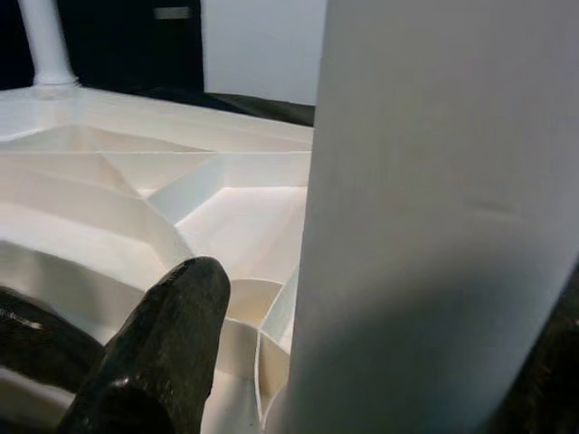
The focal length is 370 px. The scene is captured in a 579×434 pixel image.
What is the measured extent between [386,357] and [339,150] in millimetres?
34

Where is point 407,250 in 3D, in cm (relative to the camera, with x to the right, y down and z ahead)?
(1.7, 0.5, 5.4)

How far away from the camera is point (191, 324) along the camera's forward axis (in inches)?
2.82

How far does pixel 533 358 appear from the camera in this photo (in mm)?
57

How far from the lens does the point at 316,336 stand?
0.066 meters

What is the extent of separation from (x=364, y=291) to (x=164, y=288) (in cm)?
4.2

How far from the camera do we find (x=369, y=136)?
52 mm

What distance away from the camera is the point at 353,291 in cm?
5.8

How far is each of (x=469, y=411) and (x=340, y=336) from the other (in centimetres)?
2.4

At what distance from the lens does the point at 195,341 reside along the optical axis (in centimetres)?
7.1

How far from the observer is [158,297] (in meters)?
0.073

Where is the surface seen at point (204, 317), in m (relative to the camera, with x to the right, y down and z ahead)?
(-0.018, 0.022, 0.077)

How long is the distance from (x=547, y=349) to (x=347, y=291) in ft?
0.102

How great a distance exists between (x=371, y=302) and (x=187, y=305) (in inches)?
1.43

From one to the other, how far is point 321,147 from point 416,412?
4.6cm

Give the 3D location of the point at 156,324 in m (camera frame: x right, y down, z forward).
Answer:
(-0.024, 0.020, 0.065)

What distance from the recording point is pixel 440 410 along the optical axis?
6.0 centimetres

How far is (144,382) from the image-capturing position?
57 millimetres
